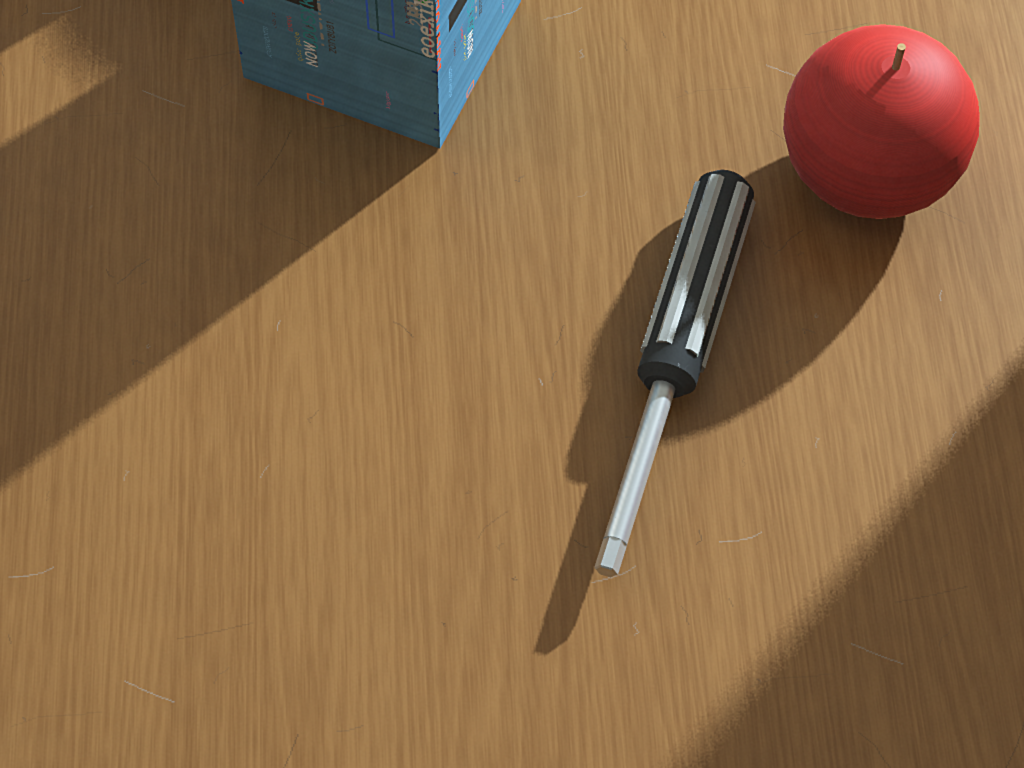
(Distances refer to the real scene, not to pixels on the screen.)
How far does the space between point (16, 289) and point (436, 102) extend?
146 millimetres

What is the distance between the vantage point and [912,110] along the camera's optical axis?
2.116 ft

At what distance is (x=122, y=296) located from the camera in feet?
2.206

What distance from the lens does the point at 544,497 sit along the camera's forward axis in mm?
640

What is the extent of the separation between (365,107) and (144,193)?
77 mm

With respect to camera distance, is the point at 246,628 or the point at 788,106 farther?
the point at 788,106

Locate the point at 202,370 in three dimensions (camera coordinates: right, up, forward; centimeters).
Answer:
(-9.6, 0.4, 66.0)

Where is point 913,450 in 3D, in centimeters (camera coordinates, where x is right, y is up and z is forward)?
(12.2, -2.0, 64.9)

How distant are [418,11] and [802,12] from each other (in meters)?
0.157

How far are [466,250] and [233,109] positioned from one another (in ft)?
0.314

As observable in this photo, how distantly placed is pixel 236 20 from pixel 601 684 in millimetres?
246

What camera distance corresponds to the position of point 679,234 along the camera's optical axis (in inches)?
26.41

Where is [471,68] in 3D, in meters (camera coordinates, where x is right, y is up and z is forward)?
(-0.013, 0.104, 0.701)

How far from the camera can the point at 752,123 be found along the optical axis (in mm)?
708

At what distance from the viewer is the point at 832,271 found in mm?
680

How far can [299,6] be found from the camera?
66.6 cm

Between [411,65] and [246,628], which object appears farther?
[411,65]

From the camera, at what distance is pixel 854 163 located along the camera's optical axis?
651 mm

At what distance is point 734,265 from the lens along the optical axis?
26.30 inches

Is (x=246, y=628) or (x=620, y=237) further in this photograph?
(x=620, y=237)

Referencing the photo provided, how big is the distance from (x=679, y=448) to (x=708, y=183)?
8.7 cm
